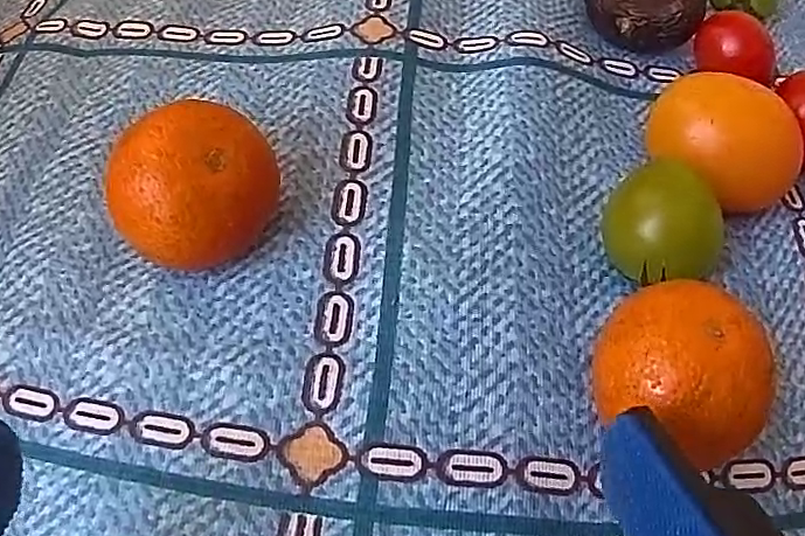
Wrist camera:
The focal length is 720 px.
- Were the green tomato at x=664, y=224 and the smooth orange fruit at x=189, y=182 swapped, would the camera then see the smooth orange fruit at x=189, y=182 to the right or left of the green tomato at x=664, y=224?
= right
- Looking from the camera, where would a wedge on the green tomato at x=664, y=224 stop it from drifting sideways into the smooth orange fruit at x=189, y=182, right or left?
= left
